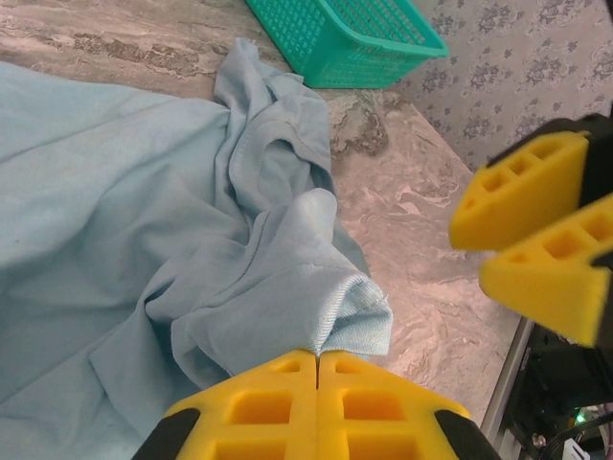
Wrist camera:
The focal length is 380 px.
Which of pixel (543,157) or pixel (59,409) is the shorter distance from the camera?
=> Pixel (543,157)
Pixel (543,157) is how far from pixel (454,254)? Round it. Write numbers in words.
=> Thirteen inches
What's the distance to pixel (454,254) from the camera position? Round it. Write numbers in words.
=> Nineteen inches
